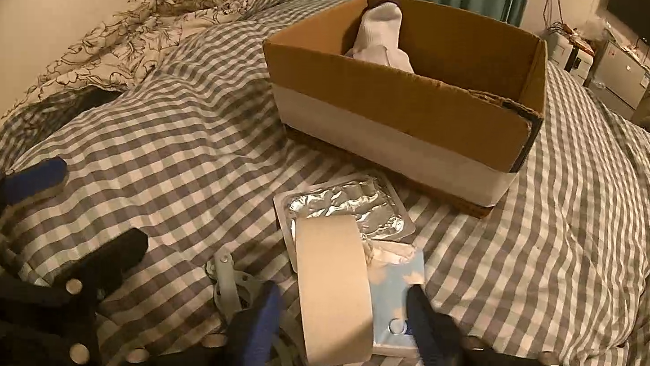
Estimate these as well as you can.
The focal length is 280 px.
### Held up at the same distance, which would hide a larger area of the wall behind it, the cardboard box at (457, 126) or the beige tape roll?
the cardboard box

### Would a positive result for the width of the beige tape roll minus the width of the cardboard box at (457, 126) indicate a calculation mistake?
yes

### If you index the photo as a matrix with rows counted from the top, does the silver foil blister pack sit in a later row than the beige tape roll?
no

